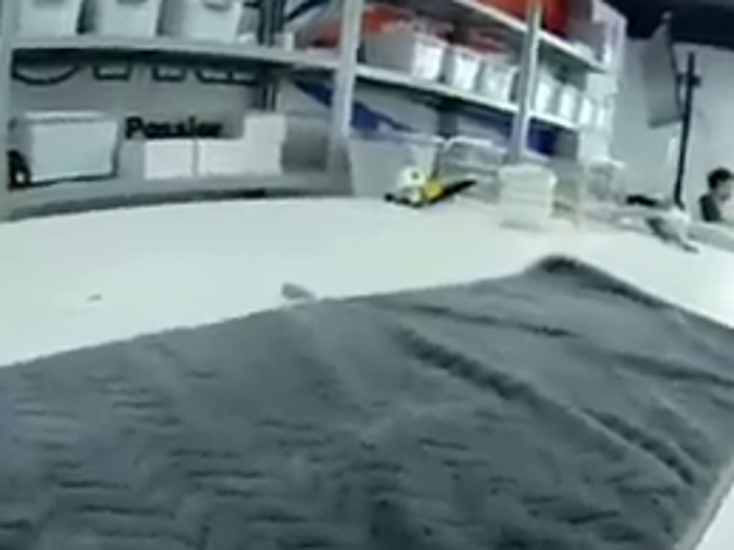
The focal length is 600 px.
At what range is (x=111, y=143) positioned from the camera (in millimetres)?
2298

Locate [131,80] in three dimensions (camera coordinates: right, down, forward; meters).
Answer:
(-1.094, -0.970, 2.624)

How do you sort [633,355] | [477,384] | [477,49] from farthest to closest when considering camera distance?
1. [477,49]
2. [633,355]
3. [477,384]

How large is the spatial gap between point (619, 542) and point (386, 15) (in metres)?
3.84

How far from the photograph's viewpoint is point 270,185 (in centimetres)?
261.1

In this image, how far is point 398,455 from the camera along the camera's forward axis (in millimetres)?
260

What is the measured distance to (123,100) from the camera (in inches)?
103.13

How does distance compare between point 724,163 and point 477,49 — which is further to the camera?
point 724,163

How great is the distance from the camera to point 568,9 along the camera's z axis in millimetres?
4831

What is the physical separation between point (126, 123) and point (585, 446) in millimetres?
2813

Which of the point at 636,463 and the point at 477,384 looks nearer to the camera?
the point at 636,463

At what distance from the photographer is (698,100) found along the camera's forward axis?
5.29 metres

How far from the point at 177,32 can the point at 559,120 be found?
2.83m

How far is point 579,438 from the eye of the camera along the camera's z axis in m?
0.29

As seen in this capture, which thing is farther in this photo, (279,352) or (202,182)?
(202,182)

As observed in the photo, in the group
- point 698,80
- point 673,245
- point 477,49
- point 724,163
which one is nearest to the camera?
point 673,245

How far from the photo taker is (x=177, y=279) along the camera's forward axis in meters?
0.56

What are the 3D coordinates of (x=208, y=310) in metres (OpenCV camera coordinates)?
(-0.125, 0.025, 0.465)

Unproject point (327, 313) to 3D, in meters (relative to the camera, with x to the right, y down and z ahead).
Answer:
(-0.030, 0.029, 0.462)

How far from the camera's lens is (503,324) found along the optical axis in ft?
1.58

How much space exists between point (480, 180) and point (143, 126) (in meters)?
1.86

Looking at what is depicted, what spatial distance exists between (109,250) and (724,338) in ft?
2.29

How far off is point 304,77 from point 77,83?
1.25 meters
